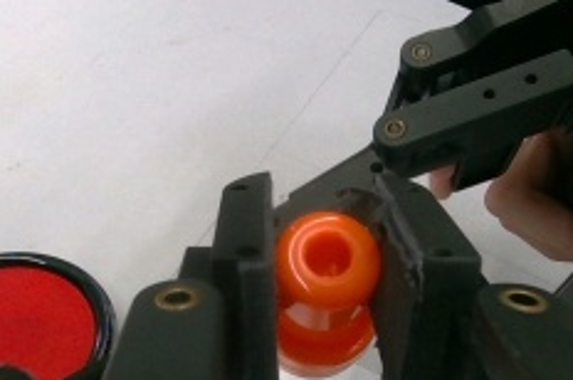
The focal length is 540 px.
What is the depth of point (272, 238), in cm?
9.3
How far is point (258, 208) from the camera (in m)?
0.10
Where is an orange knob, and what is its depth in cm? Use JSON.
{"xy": [329, 265], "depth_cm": 10.7}
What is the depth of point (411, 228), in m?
0.09
